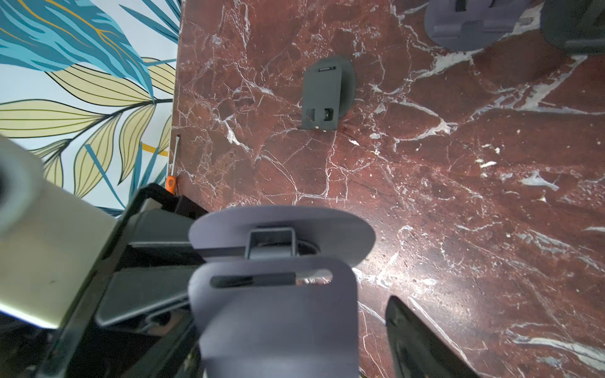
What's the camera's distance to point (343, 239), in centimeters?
9.1 centimeters

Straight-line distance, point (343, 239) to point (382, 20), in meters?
0.285 meters

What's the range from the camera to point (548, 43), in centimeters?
19.1 centimeters

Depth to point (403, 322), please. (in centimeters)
8.0 centimeters

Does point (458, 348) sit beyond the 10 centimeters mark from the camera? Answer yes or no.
yes

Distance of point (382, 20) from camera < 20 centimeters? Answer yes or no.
no

